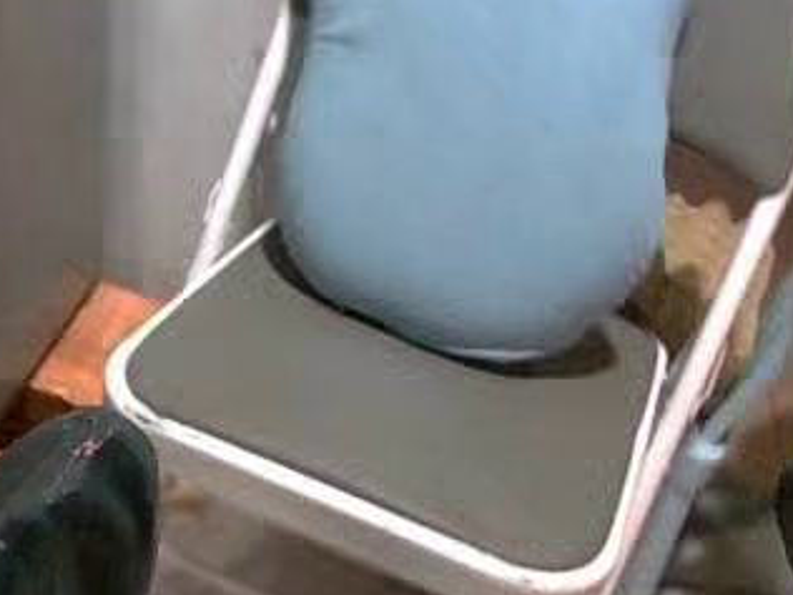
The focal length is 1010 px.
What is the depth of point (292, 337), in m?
0.795
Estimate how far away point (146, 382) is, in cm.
72.0
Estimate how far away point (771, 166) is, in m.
0.777
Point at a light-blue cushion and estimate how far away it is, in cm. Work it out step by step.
Pixel: (470, 156)
Edge pixels: (305, 56), (666, 94)
Apparent size = √((666 - 305)² + (94 - 56)²) = 363 px
Actual size ≈ 27.5 cm
Depth = focal length × actual size / apparent size = 1010 × 27.5 / 363 = 76.5 cm
